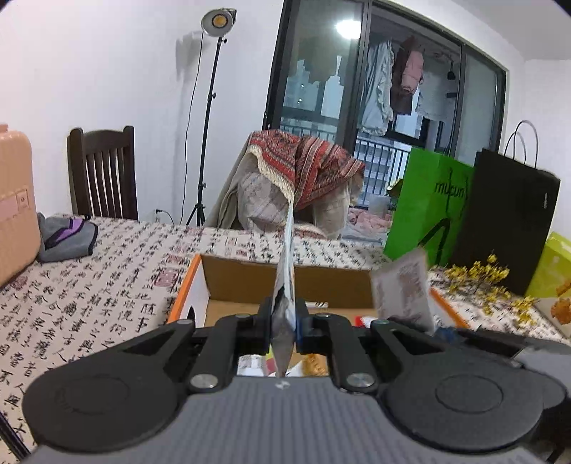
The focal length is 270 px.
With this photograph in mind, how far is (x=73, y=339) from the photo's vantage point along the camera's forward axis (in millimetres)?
227

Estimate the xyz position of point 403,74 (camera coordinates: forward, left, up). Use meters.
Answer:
(2.113, -1.206, 1.645)

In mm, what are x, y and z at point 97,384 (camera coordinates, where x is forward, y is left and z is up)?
(47, 46, -37)

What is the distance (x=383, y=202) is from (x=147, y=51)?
3.368 m

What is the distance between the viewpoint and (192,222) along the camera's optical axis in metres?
1.747

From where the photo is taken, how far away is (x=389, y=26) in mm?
1868

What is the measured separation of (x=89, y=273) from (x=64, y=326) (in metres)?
0.134

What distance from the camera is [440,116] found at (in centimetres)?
253.4

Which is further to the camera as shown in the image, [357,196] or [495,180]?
[357,196]

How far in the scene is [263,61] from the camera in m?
1.544

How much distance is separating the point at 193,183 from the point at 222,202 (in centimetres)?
60.7

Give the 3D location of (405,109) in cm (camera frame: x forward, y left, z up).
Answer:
(270.7, -147.3, 154.8)

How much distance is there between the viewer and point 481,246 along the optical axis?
528mm

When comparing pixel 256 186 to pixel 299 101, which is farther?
pixel 299 101

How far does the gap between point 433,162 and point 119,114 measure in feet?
3.553

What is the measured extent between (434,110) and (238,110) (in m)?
2.333

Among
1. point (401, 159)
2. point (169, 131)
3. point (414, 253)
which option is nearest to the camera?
point (414, 253)

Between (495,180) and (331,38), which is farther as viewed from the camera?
(331,38)

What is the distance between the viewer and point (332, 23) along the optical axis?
1.559 m

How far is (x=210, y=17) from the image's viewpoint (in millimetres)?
1088

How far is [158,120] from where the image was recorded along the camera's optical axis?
126.0cm

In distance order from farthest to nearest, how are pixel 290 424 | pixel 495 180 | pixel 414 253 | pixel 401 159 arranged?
pixel 401 159 > pixel 495 180 > pixel 414 253 > pixel 290 424

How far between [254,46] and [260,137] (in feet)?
3.023
